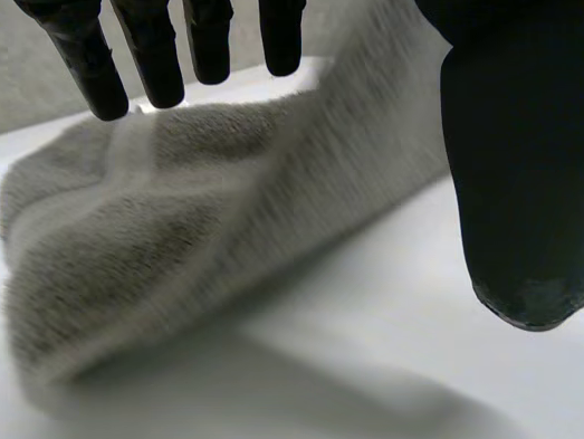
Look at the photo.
From the viewpoint of this photo, the point at column 304, row 362 is eight inches away.
From the viewpoint of this photo, the point at column 517, row 373 is seven inches away.
From the viewpoint of this photo, the point at column 362, row 370 is seven inches away.
